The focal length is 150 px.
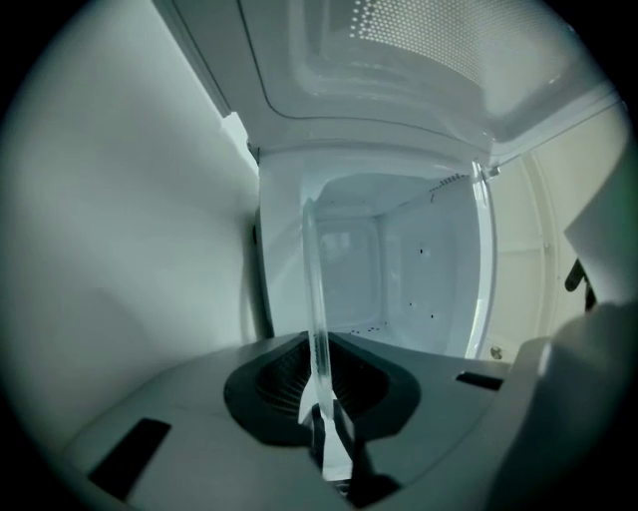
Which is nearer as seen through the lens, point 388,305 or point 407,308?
point 407,308

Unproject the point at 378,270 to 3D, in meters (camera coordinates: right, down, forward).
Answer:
(0.149, 0.039, 0.368)

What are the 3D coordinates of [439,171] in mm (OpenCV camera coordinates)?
(113, -80, 110)

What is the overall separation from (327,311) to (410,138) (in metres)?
0.376

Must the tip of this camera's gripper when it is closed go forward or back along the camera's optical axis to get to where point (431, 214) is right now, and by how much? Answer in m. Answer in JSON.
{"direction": "forward", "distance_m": 0.074}

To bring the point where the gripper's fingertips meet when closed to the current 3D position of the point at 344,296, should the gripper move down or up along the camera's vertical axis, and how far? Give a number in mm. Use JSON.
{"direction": "down", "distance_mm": 52}

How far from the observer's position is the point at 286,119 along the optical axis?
70mm

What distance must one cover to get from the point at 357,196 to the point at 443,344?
0.892 ft

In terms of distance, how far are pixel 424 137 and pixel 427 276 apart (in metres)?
0.219

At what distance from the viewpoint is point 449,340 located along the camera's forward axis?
0.159 metres

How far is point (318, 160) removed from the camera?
0.109 m

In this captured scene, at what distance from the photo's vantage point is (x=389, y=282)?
1.151 feet

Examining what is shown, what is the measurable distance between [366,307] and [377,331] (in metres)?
0.068

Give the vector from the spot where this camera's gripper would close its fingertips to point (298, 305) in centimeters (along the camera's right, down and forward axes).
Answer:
(-2.5, -1.2, 0.8)

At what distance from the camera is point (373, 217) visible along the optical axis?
13.67 inches

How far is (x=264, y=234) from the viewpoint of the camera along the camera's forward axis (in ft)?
0.326

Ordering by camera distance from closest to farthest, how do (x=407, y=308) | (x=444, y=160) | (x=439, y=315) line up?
(x=444, y=160) < (x=439, y=315) < (x=407, y=308)

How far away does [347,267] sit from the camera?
1.203ft

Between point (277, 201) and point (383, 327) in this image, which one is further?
point (383, 327)

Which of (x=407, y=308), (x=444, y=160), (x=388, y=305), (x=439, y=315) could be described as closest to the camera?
(x=444, y=160)

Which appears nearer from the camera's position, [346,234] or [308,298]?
[308,298]

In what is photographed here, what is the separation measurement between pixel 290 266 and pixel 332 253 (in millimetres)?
260

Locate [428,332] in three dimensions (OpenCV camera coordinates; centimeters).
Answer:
(18.8, 13.5, 21.2)

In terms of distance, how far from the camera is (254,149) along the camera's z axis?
0.097 m

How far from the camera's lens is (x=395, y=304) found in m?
0.332

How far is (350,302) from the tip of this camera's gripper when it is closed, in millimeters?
282
